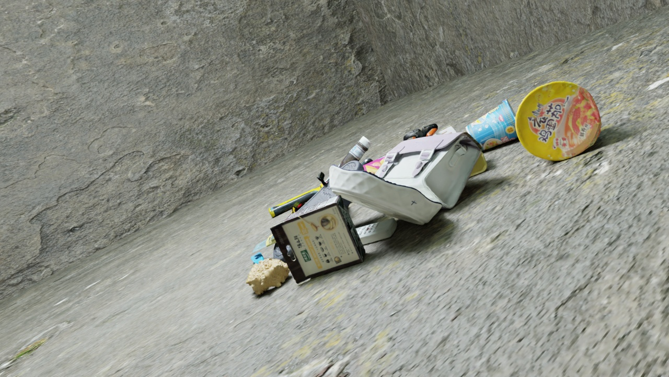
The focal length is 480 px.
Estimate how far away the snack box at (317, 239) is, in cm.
82.1
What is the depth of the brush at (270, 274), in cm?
96.2
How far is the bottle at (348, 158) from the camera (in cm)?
138.9
